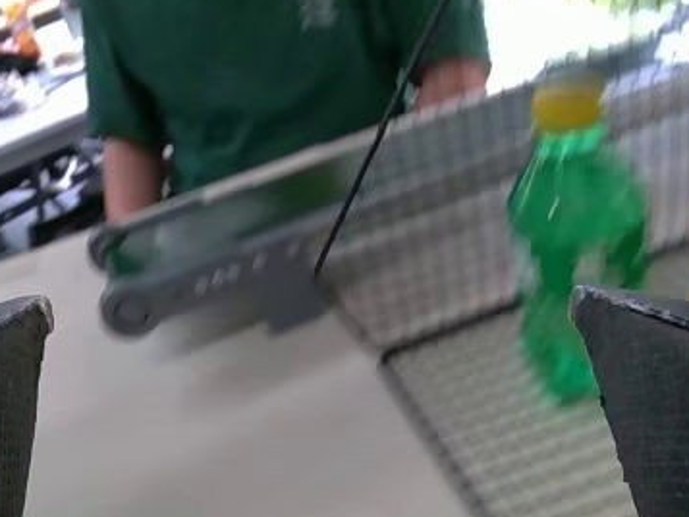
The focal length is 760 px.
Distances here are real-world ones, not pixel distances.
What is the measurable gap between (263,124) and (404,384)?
0.517 metres

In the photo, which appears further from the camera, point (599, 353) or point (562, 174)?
point (562, 174)

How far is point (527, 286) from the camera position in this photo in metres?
0.372

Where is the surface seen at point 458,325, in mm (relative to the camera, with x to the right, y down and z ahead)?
(69, 41, 483)

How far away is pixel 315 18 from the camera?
850mm

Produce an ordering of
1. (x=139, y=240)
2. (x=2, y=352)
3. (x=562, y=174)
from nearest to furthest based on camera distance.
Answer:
(x=2, y=352) < (x=562, y=174) < (x=139, y=240)

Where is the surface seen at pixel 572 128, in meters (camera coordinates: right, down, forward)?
(0.094, -0.055, 0.336)

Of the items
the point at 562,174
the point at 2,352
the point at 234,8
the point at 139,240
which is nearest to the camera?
the point at 2,352

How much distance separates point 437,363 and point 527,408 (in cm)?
6.2

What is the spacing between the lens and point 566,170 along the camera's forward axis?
341 millimetres

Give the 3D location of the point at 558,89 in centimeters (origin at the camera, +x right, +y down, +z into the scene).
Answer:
(8.8, -7.1, 33.5)

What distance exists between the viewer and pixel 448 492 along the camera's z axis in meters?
0.368

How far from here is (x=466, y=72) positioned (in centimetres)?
86.0

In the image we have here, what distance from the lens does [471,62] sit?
860mm

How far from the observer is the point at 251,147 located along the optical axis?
0.901m

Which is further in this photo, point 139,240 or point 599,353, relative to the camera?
point 139,240

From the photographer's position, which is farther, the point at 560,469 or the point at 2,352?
the point at 560,469

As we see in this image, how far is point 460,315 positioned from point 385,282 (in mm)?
67

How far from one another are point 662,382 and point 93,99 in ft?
3.000

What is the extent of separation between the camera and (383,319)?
19.69 inches

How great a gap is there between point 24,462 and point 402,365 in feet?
1.266

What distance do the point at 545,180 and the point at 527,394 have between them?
133 millimetres

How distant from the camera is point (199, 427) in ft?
1.445
